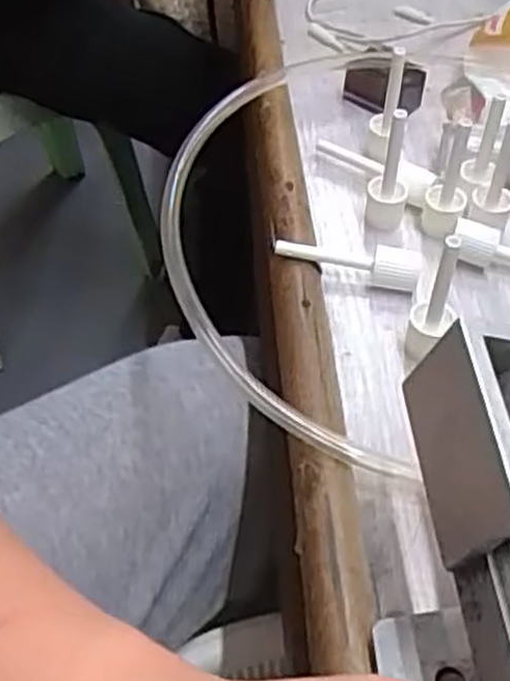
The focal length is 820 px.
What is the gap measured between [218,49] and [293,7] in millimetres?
376

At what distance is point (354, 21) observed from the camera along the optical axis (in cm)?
50.6

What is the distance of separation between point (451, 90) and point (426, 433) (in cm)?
21.2

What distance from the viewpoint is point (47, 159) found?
4.750 feet

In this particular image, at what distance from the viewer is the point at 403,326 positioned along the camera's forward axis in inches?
14.18

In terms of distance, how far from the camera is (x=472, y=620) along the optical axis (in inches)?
8.92

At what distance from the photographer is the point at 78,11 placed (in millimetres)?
833

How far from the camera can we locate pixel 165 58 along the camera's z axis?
0.872 metres

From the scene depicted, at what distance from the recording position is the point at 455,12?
1.698 ft

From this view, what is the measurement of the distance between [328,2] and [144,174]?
688 mm

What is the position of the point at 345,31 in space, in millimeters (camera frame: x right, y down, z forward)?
(57, -194, 492)

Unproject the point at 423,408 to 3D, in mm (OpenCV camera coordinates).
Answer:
(50, 19, 251)

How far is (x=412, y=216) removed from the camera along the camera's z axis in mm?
396

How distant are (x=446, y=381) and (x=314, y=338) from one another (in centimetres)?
10.9

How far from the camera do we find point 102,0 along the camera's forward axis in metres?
0.827

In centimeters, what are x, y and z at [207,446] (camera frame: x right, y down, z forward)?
(-2.4, 4.9, 40.7)

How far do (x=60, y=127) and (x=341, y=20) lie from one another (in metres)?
0.970
